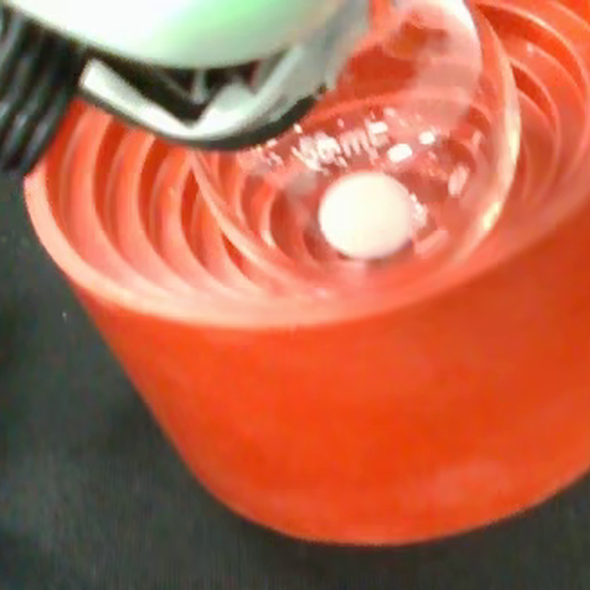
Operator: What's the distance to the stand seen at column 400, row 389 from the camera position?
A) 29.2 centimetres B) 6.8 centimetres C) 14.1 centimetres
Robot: C)
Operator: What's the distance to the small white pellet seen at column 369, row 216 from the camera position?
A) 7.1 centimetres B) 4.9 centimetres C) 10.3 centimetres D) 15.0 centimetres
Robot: D)
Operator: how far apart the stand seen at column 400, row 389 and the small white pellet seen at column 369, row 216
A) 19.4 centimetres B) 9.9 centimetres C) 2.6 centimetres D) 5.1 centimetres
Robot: C)
